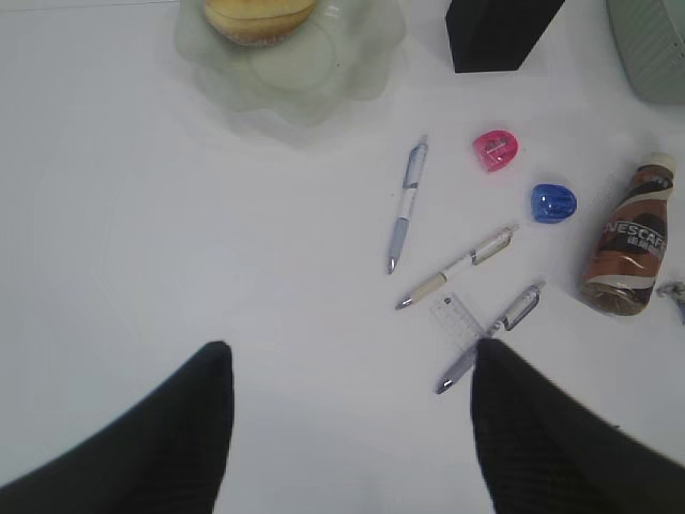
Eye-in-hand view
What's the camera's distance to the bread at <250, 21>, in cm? 49.4 cm
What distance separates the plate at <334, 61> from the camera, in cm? 54.9 cm
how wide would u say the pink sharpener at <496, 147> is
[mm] 40 mm
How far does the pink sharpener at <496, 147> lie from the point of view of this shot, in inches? 20.7 in
